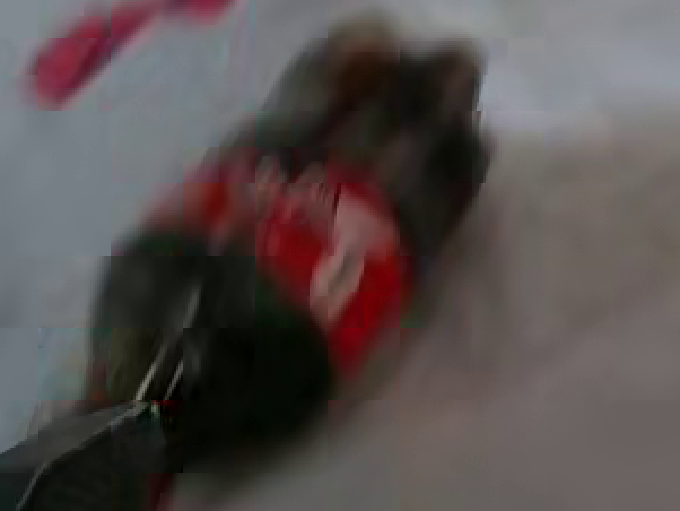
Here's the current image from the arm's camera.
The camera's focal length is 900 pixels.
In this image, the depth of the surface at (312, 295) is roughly 15 cm.
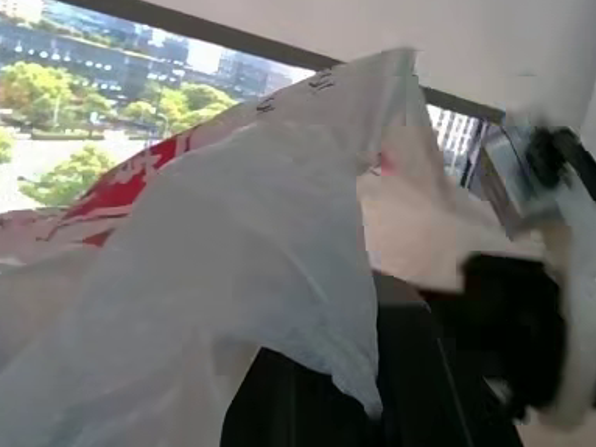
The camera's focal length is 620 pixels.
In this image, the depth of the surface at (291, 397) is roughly 6 cm.
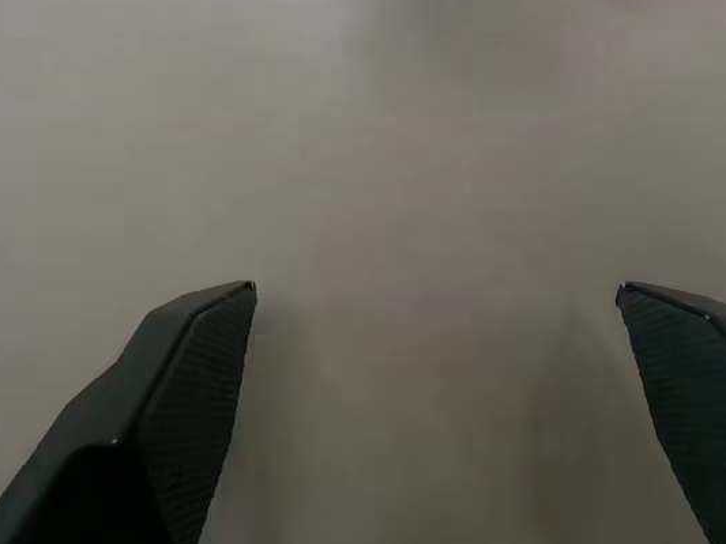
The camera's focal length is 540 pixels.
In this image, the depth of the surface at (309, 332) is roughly 10 cm.
